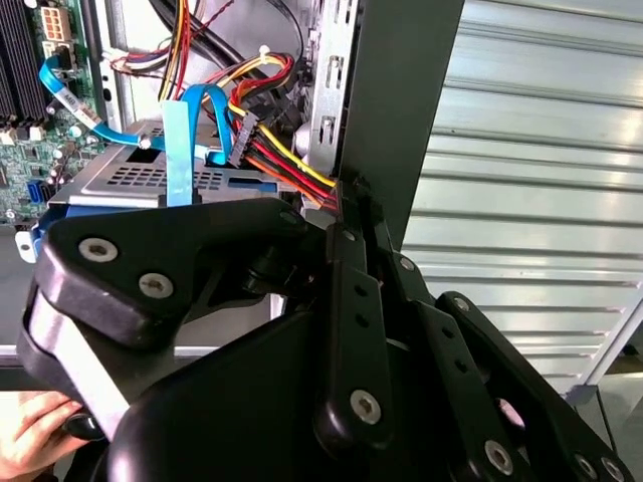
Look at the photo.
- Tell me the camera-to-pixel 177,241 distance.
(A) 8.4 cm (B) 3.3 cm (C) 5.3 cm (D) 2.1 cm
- (A)
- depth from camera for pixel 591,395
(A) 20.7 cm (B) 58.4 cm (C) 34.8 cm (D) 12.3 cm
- (B)
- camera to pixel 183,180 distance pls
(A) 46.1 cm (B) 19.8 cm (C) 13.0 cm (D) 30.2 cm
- (C)
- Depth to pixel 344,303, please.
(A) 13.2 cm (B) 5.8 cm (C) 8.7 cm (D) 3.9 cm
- (C)
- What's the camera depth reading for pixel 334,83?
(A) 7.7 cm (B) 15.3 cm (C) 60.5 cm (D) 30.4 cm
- (B)
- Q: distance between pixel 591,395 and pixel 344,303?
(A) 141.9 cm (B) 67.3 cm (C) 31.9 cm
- (B)
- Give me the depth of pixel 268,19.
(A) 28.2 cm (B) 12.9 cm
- (A)
